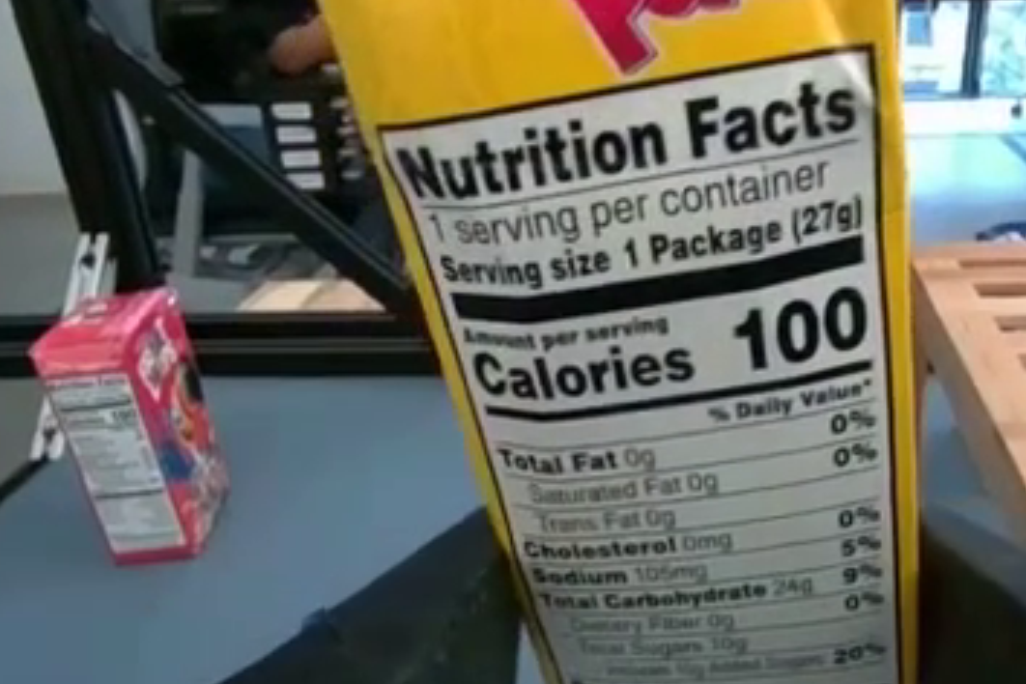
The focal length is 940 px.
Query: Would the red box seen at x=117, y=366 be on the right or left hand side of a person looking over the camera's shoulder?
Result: left
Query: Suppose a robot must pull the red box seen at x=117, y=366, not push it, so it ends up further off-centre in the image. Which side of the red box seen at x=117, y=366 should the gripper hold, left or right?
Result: left
